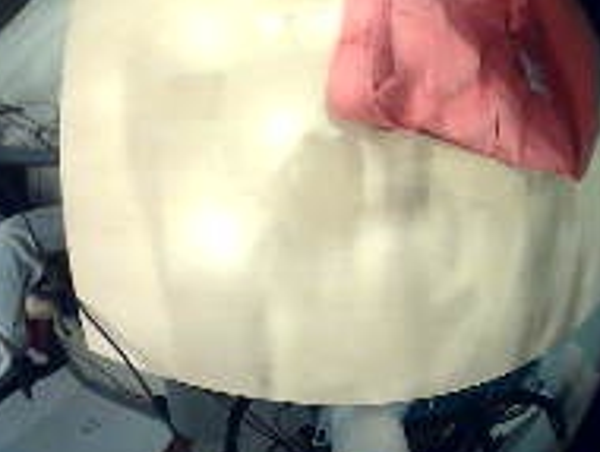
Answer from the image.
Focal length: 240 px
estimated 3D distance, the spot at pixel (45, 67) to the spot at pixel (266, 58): 1985 millimetres
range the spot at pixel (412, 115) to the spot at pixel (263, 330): 238 millimetres
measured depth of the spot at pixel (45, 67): 758 millimetres
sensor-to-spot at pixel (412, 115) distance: 172 millimetres
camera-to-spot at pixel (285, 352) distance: 245 millimetres
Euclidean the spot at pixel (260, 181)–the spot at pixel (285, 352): 182 millimetres
